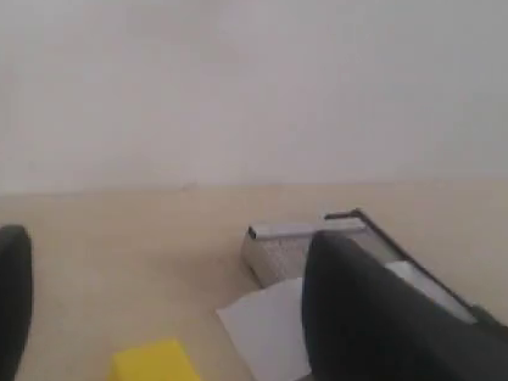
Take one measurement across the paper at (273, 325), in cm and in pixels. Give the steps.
Real span ≈ 10.2 cm
Endpoints: (257, 291), (300, 378)
Span in pixels = √((300 - 257)² + (378 - 291)²) = 97 px
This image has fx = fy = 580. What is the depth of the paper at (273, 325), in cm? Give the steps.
Depth = focal length × real span / span in pixels = 580 × 10.2 / 97 = 61.0 cm
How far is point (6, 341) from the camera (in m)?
0.102
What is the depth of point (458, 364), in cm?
7.0
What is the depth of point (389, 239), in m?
0.746
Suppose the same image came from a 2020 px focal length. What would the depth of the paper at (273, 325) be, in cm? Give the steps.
Depth = focal length × real span / span in pixels = 2020 × 10.2 / 97 = 212.4 cm
